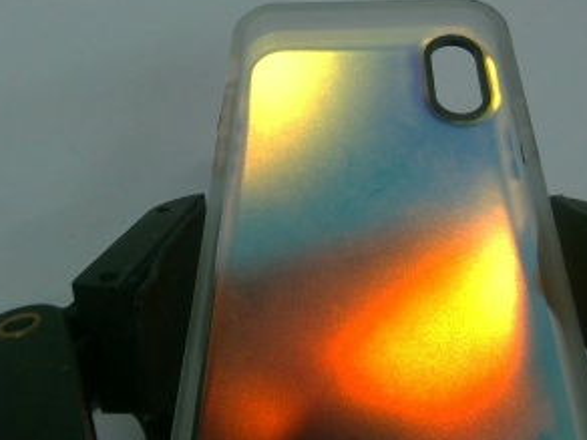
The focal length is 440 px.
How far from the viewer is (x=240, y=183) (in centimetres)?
9.0

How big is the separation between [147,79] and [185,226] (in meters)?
0.113

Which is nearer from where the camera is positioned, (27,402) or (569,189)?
(27,402)

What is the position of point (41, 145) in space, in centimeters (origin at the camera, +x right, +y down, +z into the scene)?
(-8.8, -2.6, 16.0)

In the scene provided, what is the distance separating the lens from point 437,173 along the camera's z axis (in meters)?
0.085

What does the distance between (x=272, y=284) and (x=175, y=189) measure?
8.9 cm

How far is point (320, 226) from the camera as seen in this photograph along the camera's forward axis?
85 millimetres

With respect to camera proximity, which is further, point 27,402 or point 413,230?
point 413,230

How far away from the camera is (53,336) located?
6.4 centimetres

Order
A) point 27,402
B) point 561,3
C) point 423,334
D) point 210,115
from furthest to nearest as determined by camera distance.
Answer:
1. point 561,3
2. point 210,115
3. point 423,334
4. point 27,402

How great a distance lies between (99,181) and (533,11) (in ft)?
0.698

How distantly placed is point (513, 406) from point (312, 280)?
0.040 metres

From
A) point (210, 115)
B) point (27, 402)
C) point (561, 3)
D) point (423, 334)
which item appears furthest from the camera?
point (561, 3)

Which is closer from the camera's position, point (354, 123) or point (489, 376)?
point (489, 376)

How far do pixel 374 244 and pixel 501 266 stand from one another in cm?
2.4

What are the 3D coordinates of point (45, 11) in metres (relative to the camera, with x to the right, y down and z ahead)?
(-0.097, -0.083, 0.179)

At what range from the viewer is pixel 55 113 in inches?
6.50

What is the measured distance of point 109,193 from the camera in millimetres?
157

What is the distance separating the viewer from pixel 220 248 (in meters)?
0.086

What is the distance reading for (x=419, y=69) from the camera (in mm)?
95

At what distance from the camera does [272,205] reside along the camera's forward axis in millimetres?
88

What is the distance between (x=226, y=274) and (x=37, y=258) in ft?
0.312

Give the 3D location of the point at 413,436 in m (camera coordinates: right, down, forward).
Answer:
(0.019, 0.035, 0.069)
